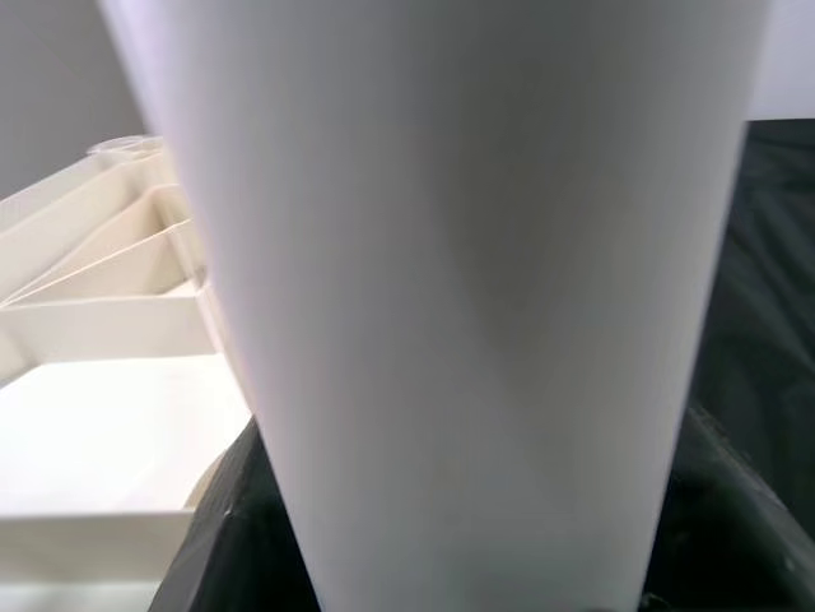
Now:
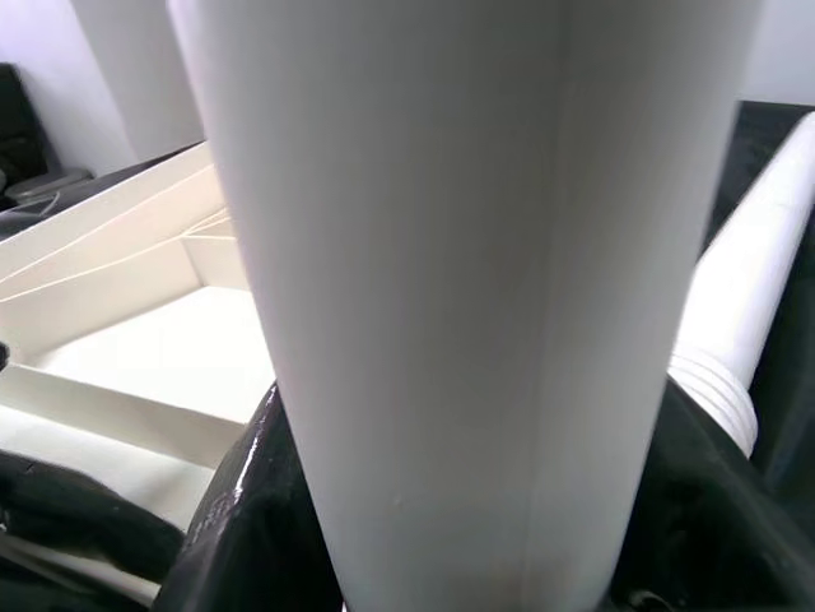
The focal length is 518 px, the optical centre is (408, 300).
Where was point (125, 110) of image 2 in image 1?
out of view
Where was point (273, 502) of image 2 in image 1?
on the gripper
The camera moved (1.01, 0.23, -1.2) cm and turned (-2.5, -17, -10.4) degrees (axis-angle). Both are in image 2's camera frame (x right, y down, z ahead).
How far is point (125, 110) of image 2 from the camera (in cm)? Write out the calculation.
Same point in image 1: out of view, so can't triangulate
Estimated depth ≈ 84.6 cm
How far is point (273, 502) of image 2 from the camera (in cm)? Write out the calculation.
Same point in image 1: it moves with the camera, so can't triangulate
Estimated depth ≈ 5.7 cm
